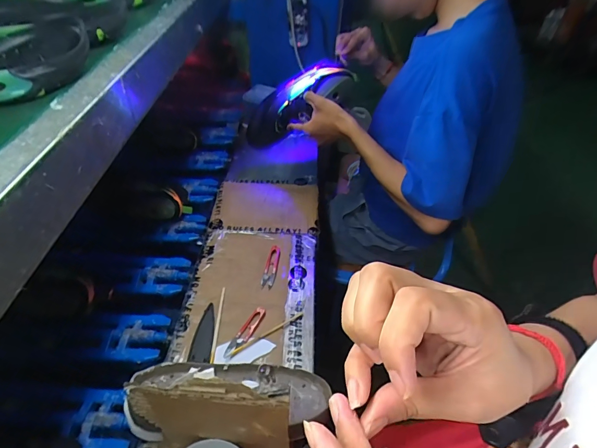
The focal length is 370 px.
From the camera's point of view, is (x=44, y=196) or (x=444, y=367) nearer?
(x=444, y=367)

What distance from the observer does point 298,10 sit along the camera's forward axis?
1117mm

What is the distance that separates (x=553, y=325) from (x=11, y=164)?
1.549 ft

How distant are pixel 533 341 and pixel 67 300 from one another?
0.706m

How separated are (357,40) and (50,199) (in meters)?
0.752

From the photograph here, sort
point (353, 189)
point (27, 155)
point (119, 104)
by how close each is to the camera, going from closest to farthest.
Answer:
point (27, 155)
point (119, 104)
point (353, 189)

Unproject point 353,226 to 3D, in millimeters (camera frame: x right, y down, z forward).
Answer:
(145, 6, 966)

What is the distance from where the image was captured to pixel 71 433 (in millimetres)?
543

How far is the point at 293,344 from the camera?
0.614 meters

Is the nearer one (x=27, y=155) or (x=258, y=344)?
(x=27, y=155)

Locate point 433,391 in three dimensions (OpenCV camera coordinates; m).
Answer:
(0.068, 0.084, 0.182)

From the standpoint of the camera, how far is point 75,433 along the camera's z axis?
54.4cm

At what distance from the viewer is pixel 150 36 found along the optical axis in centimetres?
59.8

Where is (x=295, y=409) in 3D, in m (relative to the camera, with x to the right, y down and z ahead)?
(-0.004, 0.246, 0.484)

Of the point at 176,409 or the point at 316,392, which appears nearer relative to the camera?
the point at 176,409

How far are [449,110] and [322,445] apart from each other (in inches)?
21.97

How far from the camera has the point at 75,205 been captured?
1.300 feet

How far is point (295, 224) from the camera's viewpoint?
0.829 metres

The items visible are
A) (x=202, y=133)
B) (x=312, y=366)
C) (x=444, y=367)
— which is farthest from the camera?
(x=202, y=133)

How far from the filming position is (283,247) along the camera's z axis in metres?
0.761

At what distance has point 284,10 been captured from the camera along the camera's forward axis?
3.738 feet

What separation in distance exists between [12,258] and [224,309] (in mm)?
382

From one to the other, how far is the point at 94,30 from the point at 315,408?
622mm
